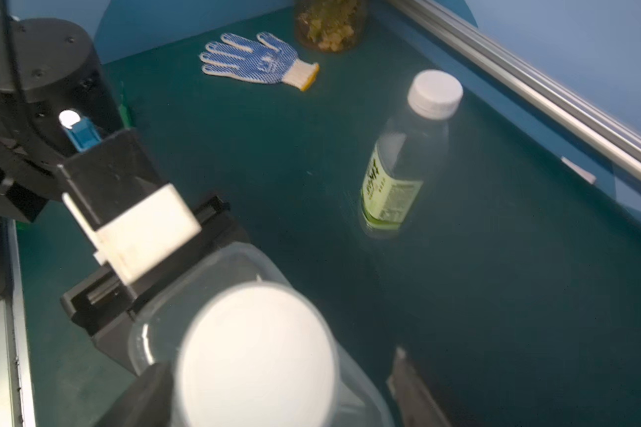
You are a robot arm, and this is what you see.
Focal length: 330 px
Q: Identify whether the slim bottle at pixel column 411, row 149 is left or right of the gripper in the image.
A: Easy: right.
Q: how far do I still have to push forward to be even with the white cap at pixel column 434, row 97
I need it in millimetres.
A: That'd be 220 millimetres.
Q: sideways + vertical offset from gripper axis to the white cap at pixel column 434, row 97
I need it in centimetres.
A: You'd move 12.2 centimetres right and 3.1 centimetres up.
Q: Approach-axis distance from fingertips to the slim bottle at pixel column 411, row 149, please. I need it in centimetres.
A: Close to 23.4 centimetres.
